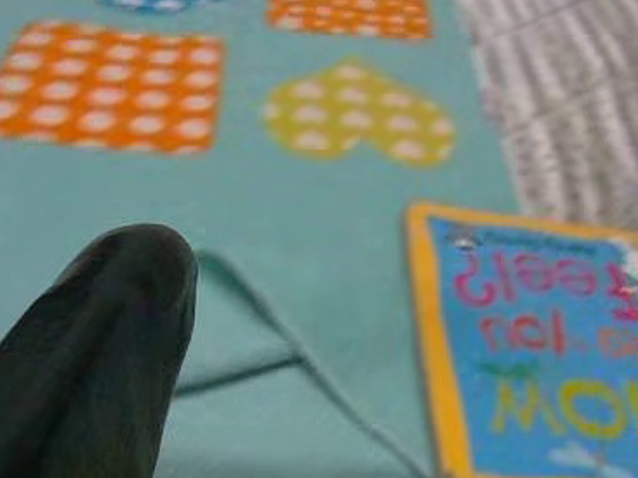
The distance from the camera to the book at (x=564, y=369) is 32.4 centimetres.
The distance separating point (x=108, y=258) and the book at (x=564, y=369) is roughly 28.1 centimetres.
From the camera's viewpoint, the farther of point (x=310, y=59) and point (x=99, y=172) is point (x=310, y=59).
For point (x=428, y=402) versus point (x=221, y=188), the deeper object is point (x=221, y=188).
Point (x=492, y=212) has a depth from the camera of 40.4 centimetres.
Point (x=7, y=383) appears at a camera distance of 6.5 centimetres.
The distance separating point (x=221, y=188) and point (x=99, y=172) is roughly 6.6 centimetres.
